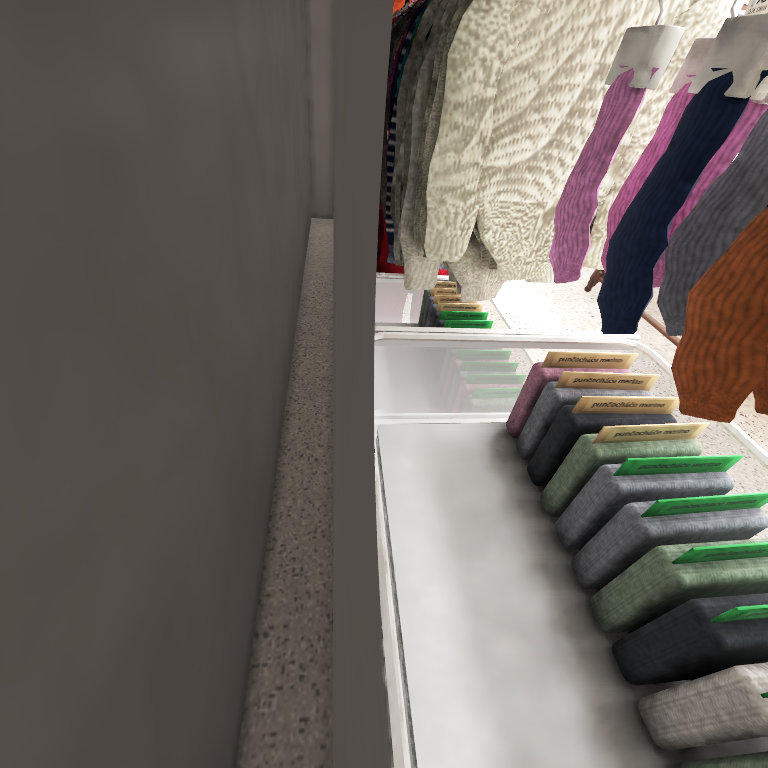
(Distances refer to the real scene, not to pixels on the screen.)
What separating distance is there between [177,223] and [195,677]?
639 millimetres

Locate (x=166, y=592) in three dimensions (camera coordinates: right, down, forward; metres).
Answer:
(-0.262, 0.251, 0.441)

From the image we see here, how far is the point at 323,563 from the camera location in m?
1.079

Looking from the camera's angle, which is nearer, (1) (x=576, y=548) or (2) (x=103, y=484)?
(2) (x=103, y=484)

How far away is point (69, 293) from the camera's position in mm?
277

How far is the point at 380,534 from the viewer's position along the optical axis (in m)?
0.261

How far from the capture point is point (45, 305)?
0.833ft

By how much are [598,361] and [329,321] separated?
1747mm

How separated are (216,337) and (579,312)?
245.3 centimetres

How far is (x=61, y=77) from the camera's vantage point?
268 millimetres

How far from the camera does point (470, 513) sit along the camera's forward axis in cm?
43.1

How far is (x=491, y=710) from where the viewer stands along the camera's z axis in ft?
0.979

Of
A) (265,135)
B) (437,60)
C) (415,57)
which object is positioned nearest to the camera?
(437,60)

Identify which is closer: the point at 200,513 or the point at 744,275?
the point at 744,275

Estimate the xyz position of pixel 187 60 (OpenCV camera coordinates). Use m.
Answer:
(-0.268, -0.442, 0.499)

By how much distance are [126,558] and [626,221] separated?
1.758ft

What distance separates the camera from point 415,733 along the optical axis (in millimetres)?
284

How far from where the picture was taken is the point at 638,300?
0.901 ft

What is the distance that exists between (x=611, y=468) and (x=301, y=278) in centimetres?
223.3

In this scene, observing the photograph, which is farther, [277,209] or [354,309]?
[277,209]

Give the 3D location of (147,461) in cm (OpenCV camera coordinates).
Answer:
(-25.5, 8.4, 39.5)

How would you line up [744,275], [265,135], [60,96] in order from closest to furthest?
[744,275], [60,96], [265,135]

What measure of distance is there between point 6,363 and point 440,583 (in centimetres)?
38.7
